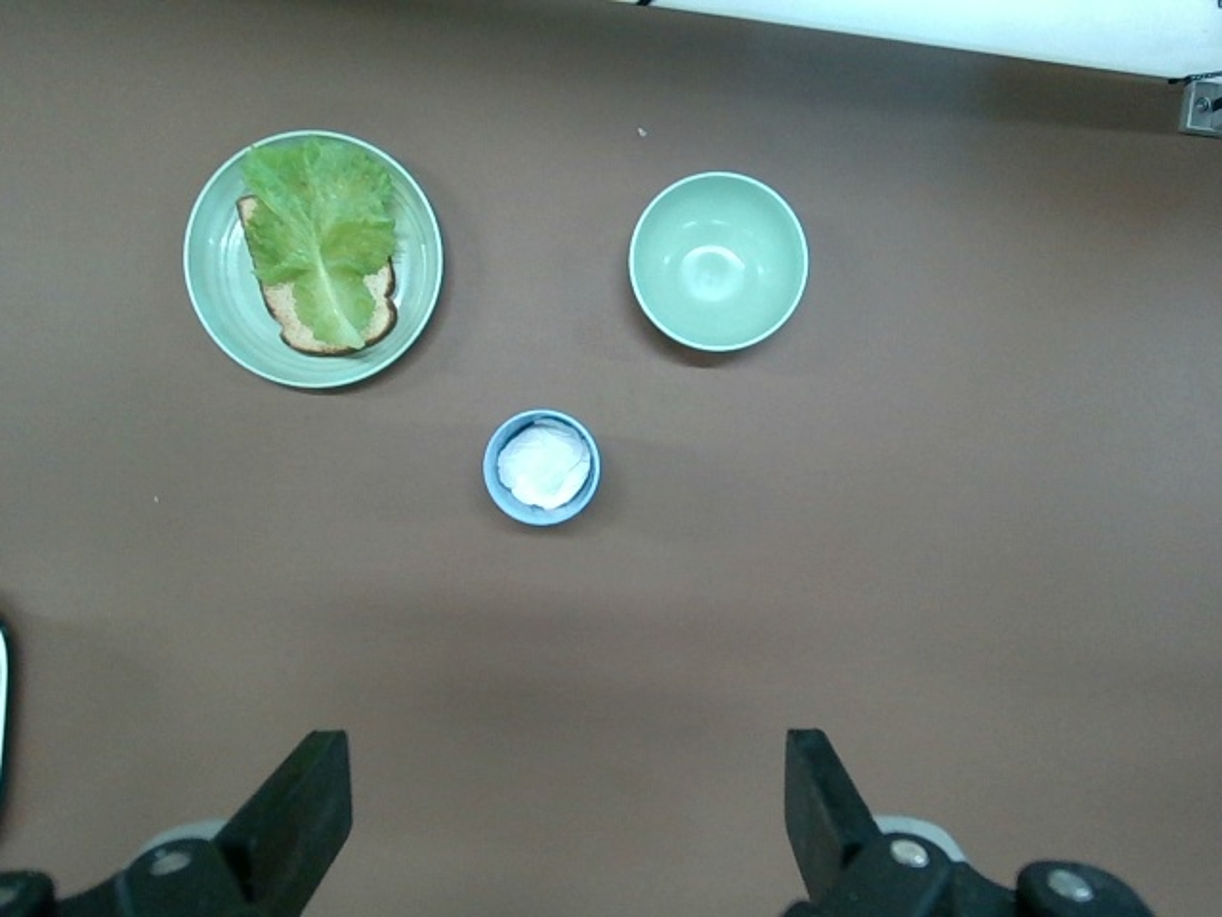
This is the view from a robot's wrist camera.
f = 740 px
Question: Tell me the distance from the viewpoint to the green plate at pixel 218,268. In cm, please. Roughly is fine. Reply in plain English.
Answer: The distance between the lens and the green plate at pixel 218,268 is 58 cm.

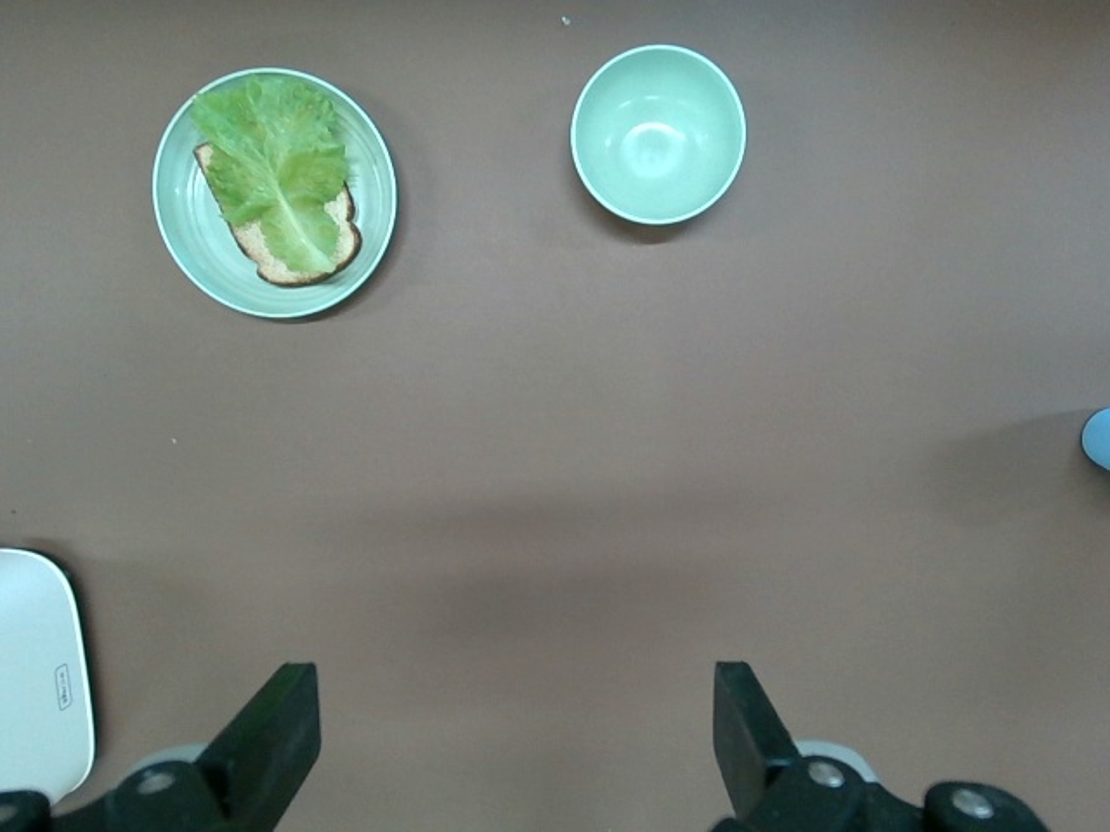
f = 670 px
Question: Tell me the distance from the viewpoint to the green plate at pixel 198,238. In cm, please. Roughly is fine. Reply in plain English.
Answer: The distance between the lens and the green plate at pixel 198,238 is 56 cm.

